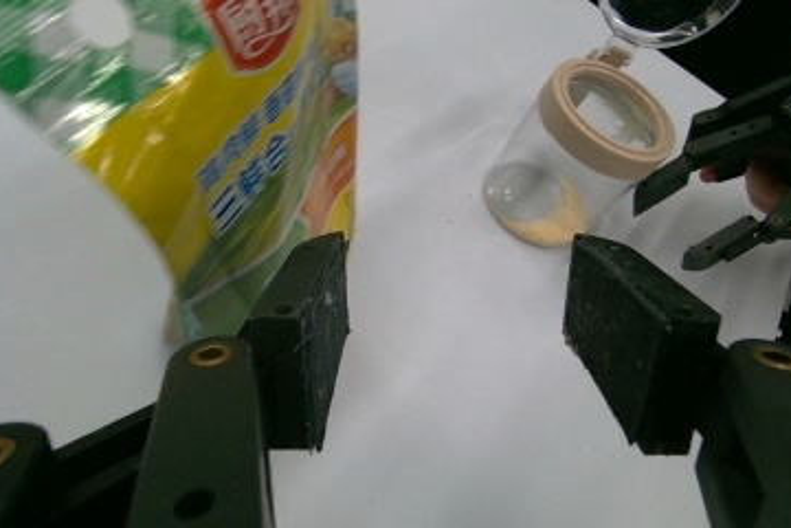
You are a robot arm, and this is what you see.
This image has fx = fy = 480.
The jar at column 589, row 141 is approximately 7.2 cm in width.
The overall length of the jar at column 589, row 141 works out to 11.5 cm.
